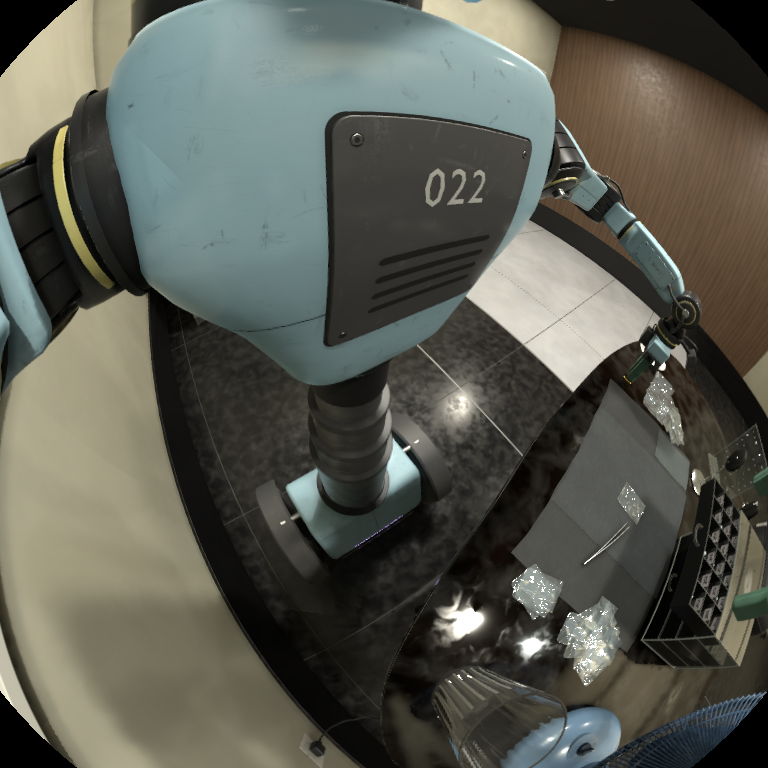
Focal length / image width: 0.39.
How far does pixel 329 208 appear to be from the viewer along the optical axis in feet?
0.327

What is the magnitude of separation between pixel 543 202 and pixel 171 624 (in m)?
4.459

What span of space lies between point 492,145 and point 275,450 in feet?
4.106

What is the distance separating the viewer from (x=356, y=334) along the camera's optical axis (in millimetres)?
186

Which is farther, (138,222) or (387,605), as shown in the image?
(387,605)

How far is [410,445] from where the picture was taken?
2.818 ft

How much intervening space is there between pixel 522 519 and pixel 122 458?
32.87 inches

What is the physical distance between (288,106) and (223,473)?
1.299 m

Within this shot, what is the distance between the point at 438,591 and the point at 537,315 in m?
2.030

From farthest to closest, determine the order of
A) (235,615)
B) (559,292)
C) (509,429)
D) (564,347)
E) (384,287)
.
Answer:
(559,292), (564,347), (509,429), (235,615), (384,287)

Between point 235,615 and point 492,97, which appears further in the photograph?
point 235,615

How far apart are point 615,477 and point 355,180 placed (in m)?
0.579

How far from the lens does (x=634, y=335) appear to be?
1.951m

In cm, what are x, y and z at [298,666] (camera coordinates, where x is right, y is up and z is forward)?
(-27.6, -91.3, 61.8)

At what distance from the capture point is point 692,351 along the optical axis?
0.380 meters

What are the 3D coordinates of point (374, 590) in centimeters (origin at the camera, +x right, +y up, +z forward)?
(-3.4, -74.0, 88.5)

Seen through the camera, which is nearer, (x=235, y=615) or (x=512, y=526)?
(x=512, y=526)

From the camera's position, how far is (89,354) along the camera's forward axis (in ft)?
1.610

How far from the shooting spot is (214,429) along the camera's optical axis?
1200 mm

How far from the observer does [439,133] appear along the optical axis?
9.4cm

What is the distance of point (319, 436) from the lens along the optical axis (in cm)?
46.7

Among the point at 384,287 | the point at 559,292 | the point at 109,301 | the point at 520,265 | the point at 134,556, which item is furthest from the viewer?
the point at 520,265

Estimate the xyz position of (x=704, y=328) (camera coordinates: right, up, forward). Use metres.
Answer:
(3.447, 0.597, 1.793)
